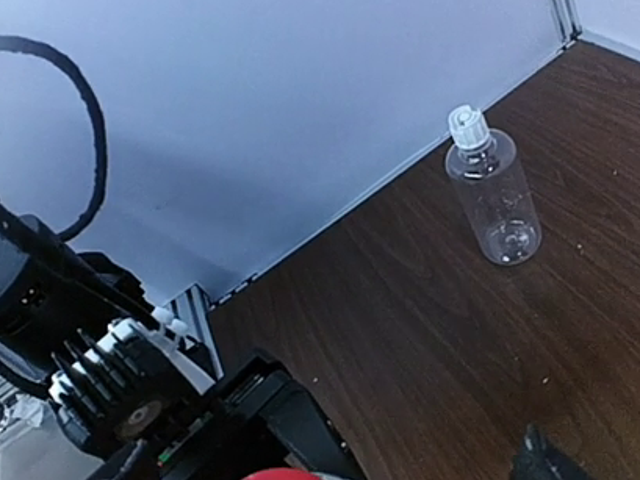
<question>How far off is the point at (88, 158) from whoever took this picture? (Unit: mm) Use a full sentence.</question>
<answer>The distance between the lens and the point at (88, 158) is 608 mm.</answer>
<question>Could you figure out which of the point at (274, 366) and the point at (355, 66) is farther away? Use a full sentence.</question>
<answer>Of the point at (274, 366) and the point at (355, 66), the camera is farther from the point at (355, 66).</answer>
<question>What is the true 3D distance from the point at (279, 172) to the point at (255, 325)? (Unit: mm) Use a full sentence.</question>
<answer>Going straight from the point at (279, 172) to the point at (255, 325) covers 209 mm.</answer>
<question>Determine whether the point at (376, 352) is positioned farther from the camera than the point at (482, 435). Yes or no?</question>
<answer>Yes</answer>
